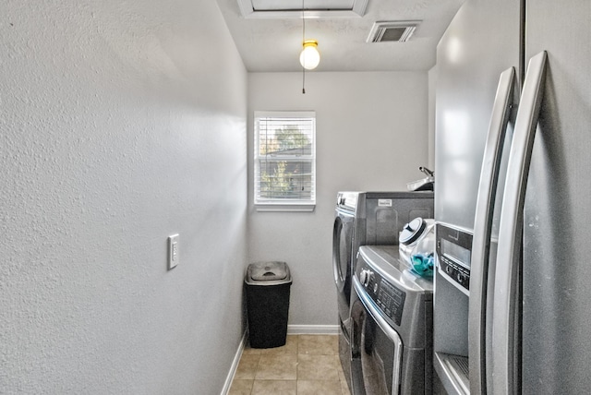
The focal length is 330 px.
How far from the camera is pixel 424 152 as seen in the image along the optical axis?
3.19 metres

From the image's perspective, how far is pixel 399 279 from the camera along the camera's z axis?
1246mm

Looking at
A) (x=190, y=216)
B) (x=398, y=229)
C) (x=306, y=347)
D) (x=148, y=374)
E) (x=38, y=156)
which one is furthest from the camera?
(x=306, y=347)

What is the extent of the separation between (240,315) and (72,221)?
90.2 inches

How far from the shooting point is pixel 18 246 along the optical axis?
581mm

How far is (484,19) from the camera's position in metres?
0.71

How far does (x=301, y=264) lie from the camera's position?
3.23 metres

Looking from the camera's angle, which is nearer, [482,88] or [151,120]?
[482,88]

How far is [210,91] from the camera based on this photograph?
72.8 inches

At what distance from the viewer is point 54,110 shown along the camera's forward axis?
0.66 m

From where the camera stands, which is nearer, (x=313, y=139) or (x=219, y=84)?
(x=219, y=84)

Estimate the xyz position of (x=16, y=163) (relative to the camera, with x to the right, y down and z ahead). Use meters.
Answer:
(-0.49, -0.06, 0.58)

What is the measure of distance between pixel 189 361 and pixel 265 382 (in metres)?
1.13

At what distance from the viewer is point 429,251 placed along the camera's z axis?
1.48m

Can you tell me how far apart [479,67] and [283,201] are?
2545mm

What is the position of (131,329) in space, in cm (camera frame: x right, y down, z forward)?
(-48, 38, 97)

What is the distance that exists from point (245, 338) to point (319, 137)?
77.9 inches

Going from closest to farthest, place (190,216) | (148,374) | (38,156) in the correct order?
(38,156), (148,374), (190,216)

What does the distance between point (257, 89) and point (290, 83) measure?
33 cm

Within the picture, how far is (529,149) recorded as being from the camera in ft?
1.66

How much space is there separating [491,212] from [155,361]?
1128 millimetres

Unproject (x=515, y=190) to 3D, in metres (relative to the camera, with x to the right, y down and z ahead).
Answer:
(0.34, -0.01, 0.52)

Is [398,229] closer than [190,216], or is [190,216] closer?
[190,216]
